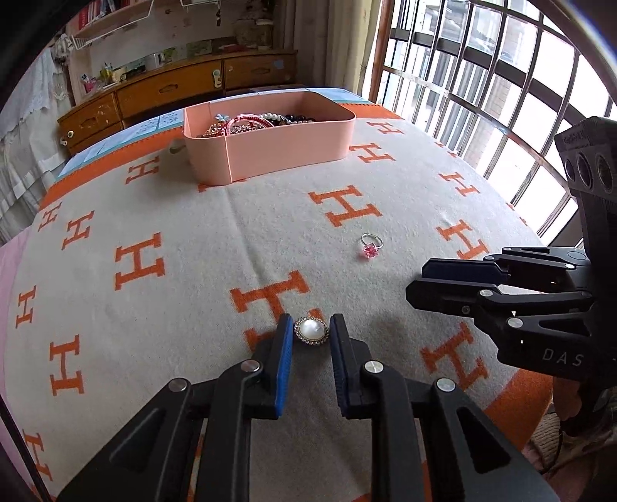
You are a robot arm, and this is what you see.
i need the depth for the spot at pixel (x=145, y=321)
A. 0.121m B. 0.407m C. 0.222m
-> A
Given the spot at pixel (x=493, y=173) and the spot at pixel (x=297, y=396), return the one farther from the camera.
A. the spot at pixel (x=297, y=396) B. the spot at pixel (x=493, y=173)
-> B
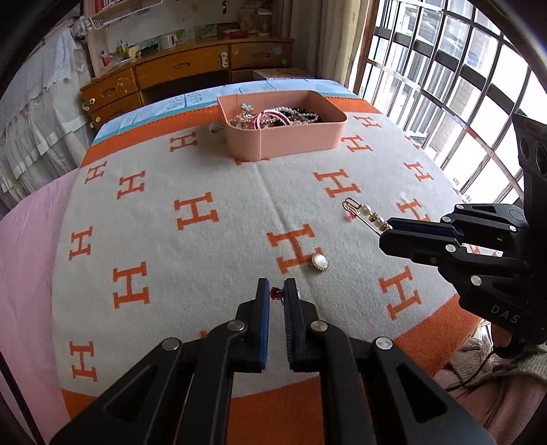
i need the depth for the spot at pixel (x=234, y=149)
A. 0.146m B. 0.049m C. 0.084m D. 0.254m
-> D
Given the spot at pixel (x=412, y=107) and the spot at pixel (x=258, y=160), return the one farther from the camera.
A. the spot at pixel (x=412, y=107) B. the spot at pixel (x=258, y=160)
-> A
